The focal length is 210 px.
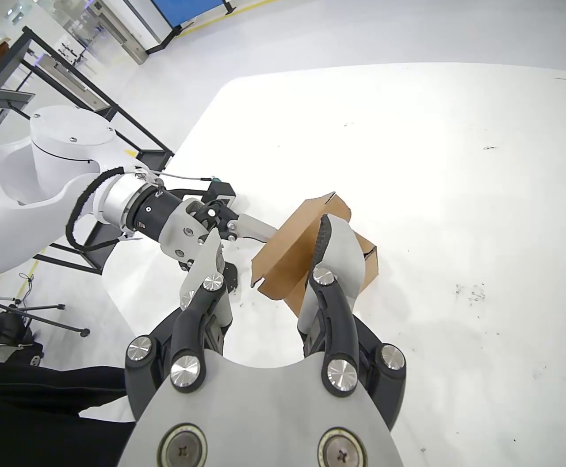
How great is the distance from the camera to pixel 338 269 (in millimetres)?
93

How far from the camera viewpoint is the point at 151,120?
7.153ft

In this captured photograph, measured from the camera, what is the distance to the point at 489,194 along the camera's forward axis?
0.207 meters

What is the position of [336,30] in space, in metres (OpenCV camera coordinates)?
(0.488, -1.556, 1.580)

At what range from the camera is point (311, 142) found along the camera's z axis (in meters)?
0.340

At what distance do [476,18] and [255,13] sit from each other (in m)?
2.237

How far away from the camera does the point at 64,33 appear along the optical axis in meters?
2.731

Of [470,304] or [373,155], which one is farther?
[373,155]

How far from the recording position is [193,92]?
6.707 ft

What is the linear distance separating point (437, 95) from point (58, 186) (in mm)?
476

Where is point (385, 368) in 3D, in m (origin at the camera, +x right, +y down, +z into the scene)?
(0.035, 0.044, 0.064)

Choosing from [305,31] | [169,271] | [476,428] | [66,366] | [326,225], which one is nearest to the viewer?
[326,225]

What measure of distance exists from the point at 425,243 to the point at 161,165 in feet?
4.375

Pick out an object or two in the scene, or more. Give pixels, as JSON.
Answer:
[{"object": "carton", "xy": [287, 247]}]

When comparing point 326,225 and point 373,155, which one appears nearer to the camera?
point 326,225

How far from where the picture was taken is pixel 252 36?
2.088 metres

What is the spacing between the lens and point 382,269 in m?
0.227

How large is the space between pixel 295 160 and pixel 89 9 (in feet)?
14.933
